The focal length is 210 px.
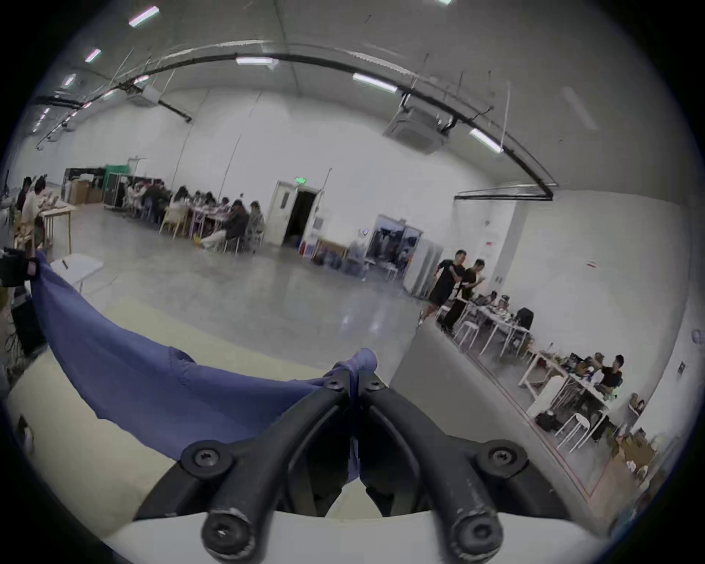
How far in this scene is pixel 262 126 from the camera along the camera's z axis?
525.6 centimetres

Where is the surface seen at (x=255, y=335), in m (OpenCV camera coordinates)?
(-1.060, 0.584, 2.090)

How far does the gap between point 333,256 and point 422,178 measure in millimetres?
4089

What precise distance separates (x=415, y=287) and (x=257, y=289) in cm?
472.5

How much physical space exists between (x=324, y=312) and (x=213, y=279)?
1899 millimetres

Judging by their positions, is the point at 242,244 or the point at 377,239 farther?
the point at 377,239

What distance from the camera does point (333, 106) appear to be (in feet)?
17.38

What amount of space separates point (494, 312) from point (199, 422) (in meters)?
4.99

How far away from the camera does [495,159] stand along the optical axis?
4.95 m

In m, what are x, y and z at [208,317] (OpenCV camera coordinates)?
(-1.631, 0.402, 1.979)

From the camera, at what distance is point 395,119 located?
2.73 metres

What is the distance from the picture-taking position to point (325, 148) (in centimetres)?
577.0

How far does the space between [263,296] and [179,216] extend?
3258 millimetres

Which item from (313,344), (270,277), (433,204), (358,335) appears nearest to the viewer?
(313,344)

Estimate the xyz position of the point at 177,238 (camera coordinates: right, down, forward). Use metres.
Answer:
(-4.207, -1.064, 3.815)

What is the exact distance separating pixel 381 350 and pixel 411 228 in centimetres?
526.6

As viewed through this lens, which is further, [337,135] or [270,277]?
[337,135]

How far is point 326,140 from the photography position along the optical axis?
5682mm

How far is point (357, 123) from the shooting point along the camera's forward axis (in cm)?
557.2

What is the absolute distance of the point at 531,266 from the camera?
5100mm

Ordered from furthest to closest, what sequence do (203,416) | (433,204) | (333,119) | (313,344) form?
(433,204), (333,119), (313,344), (203,416)

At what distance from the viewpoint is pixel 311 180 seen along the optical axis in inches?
238.59

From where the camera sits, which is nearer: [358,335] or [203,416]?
[203,416]
